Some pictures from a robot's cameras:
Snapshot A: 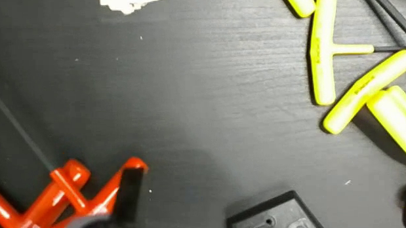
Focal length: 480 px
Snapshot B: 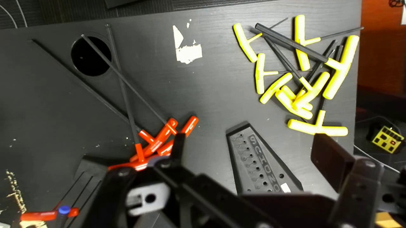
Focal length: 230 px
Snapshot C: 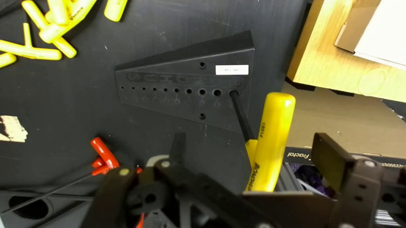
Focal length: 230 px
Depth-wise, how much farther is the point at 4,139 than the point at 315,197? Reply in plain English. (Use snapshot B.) About 0.375 meters.
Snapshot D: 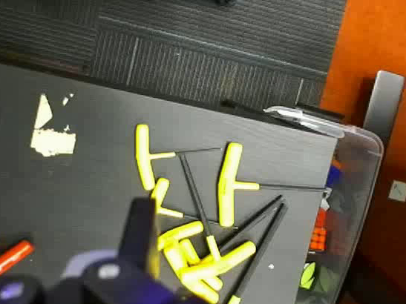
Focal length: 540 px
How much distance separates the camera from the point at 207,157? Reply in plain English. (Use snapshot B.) 0.514 meters from the camera.
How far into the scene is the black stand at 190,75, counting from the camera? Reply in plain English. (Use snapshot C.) The camera is 0.317 meters from the black stand at 190,75.
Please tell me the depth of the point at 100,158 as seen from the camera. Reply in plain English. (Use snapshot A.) Approximately 0.358 meters.
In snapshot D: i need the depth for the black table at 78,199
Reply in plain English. Depth: 0.670 meters.
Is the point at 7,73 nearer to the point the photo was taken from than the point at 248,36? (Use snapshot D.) Yep.
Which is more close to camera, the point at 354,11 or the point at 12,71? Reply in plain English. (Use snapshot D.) the point at 12,71
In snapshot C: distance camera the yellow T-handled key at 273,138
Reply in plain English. Estimated at 0.156 meters.
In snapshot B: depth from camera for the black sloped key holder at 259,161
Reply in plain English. Somewhere near 0.494 meters.
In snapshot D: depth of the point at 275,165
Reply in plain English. Estimated at 0.691 meters.
